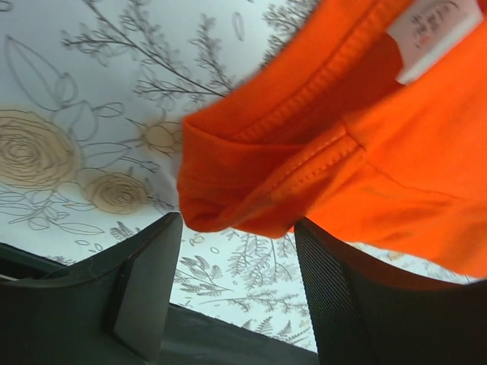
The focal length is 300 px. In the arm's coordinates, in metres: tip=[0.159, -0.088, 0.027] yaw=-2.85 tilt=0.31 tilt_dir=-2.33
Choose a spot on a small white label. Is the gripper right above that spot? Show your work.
Small white label: pixel (431, 26)
Where the gripper would land: (234, 221)
Offset right in the picture ~ 0.064 m
Offset up in the picture ~ 0.087 m
Picture right, in the arm's axes = (cos(yaw), sin(yaw)) = (cos(-2.85), sin(-2.85)) = (-0.958, -0.287)
Picture up, in the arm's axes = (-sin(yaw), cos(yaw)) = (0.287, -0.958)
Move = offset right * picture right + offset up * picture up = 0.064 * (-0.958, -0.287) + 0.087 * (0.287, -0.958) = (-0.036, -0.102) m
New position = tip + move = (0.159, -0.088) + (-0.036, -0.102) = (0.123, -0.190) m
Distance to move = sqrt((-0.036)**2 + (-0.102)**2) = 0.108 m
Lined up (within 0.02 m)? 0.108 >= 0.02, so no
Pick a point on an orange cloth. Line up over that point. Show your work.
Orange cloth: pixel (323, 140)
Where the gripper would land: (234, 221)
Offset right in the picture ~ 0.038 m
Offset up in the picture ~ 0.043 m
Picture right, in the arm's axes = (cos(yaw), sin(yaw)) = (cos(-2.85), sin(-2.85)) = (-0.958, -0.287)
Picture up, in the arm's axes = (-sin(yaw), cos(yaw)) = (0.287, -0.958)
Move = offset right * picture right + offset up * picture up = 0.038 * (-0.958, -0.287) + 0.043 * (0.287, -0.958) = (-0.024, -0.052) m
New position = tip + move = (0.159, -0.088) + (-0.024, -0.052) = (0.135, -0.140) m
Distance to move = sqrt((-0.024)**2 + (-0.052)**2) = 0.057 m
Lined up before moving (within 0.02 m)? 0.057 >= 0.02, so no
